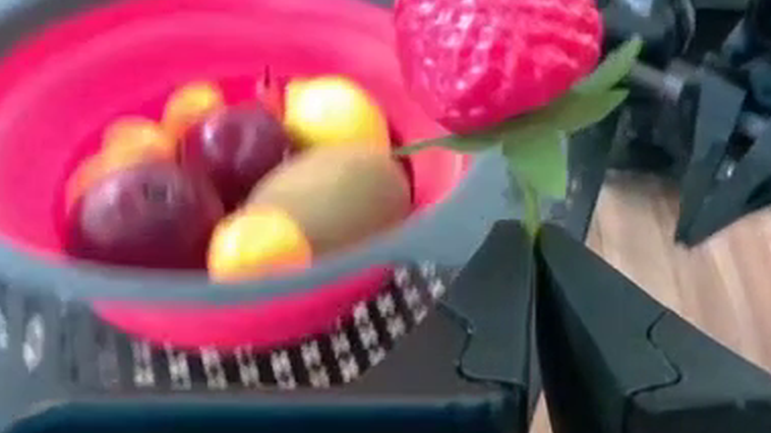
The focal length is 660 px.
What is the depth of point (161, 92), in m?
0.286
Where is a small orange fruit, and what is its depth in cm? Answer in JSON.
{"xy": [257, 240], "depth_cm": 19.5}
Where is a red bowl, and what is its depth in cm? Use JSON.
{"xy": [72, 57], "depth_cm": 25.9}
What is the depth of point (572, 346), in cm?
7.7
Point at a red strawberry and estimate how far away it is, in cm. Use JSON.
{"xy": [497, 17], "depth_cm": 9.5}
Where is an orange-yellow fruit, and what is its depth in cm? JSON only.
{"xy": [334, 116], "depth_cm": 27.7}
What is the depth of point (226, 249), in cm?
19.2
